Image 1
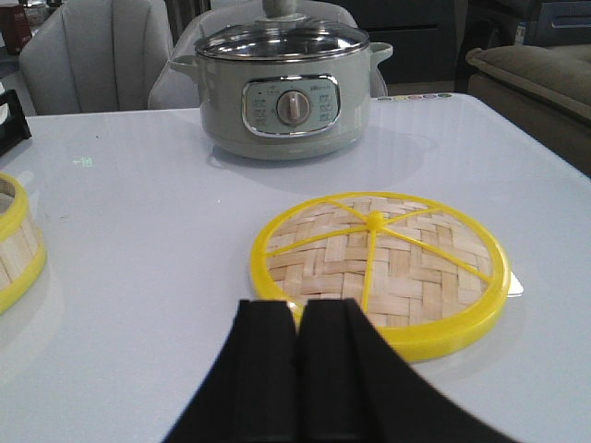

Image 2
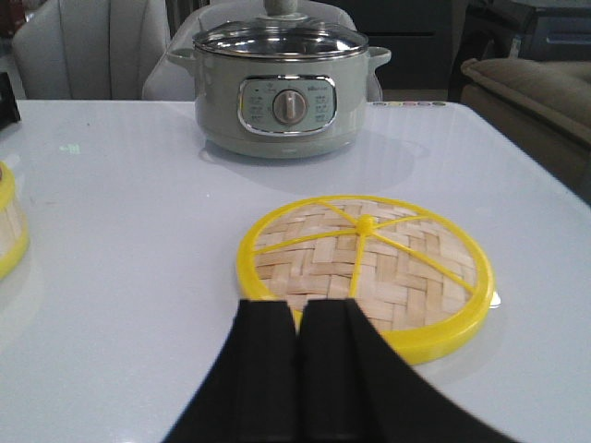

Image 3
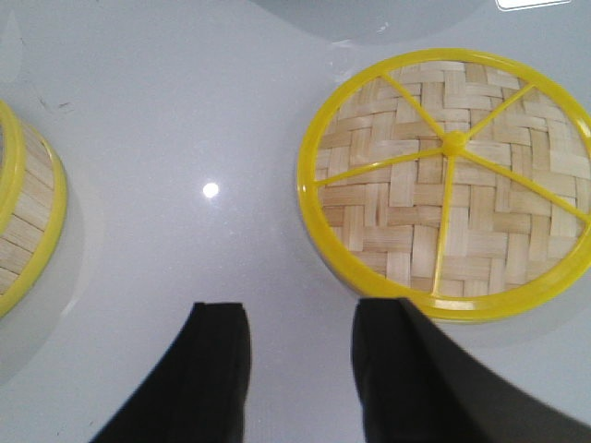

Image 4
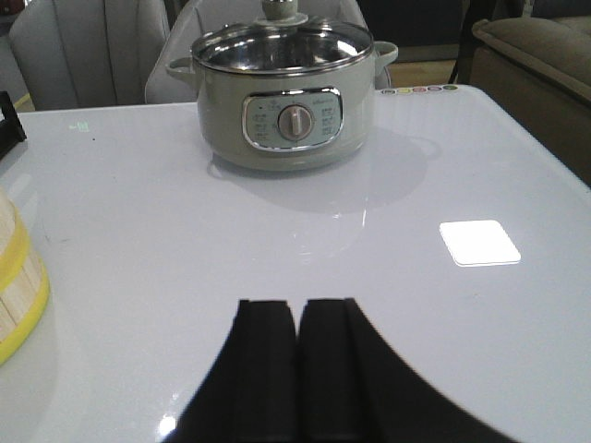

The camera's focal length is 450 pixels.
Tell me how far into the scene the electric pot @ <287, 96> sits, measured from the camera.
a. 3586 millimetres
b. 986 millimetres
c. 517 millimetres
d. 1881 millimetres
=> c. 517 millimetres
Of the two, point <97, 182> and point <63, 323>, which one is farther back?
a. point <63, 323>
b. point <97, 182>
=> b. point <97, 182>
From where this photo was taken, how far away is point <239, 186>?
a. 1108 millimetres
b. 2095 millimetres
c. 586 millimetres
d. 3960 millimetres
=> c. 586 millimetres
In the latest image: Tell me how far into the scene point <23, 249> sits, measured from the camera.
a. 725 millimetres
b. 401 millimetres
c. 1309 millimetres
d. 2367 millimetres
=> b. 401 millimetres
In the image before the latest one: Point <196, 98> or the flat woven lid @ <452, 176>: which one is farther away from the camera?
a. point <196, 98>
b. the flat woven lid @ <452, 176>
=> a. point <196, 98>
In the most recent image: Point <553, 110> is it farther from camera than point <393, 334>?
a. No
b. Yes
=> b. Yes
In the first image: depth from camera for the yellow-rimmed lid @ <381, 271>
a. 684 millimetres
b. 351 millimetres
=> b. 351 millimetres
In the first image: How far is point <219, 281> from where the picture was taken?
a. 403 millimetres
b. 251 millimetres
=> a. 403 millimetres
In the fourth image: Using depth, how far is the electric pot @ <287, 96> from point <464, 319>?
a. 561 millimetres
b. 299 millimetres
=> b. 299 millimetres
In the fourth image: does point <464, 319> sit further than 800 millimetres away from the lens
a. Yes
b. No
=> b. No
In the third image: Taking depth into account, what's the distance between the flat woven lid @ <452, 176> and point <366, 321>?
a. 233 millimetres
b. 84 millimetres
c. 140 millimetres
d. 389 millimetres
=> a. 233 millimetres
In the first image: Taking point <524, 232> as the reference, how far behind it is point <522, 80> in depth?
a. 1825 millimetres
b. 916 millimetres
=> b. 916 millimetres
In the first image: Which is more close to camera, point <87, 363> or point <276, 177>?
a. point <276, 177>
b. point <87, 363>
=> b. point <87, 363>
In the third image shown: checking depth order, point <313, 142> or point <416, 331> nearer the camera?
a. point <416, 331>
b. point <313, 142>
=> a. point <416, 331>
